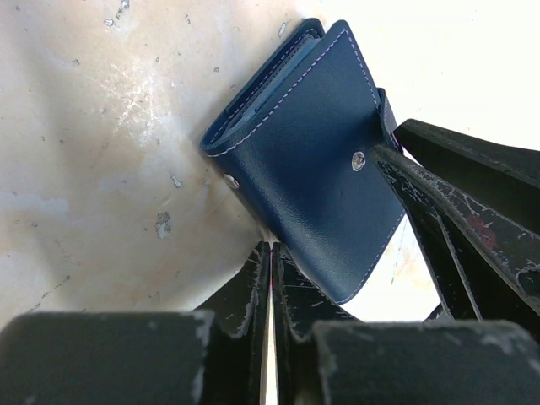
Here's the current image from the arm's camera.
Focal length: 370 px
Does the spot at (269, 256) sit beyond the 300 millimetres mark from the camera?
no
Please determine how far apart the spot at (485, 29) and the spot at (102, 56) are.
283 millimetres
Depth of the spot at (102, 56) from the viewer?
99 millimetres
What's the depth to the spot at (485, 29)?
270 millimetres
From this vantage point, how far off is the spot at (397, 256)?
239 millimetres
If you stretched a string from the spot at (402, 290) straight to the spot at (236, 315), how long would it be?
204 millimetres
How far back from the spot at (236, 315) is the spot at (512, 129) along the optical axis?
278 millimetres
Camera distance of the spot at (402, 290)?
252 millimetres
